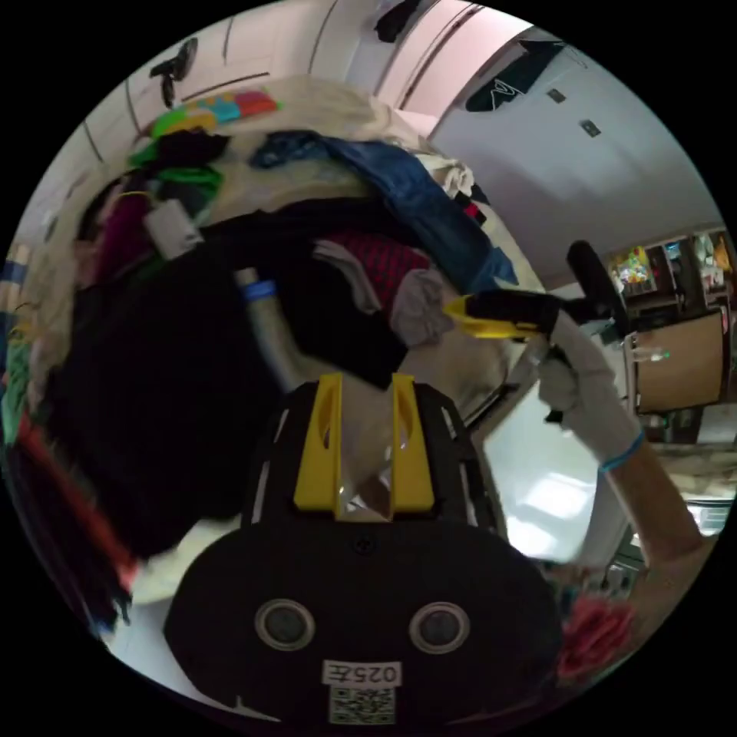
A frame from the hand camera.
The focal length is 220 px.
Depth to pixel (473, 275), please. Measure in cm. -> Along the camera's viewing axis, pixel (473, 275) is 40.0 centimeters out.
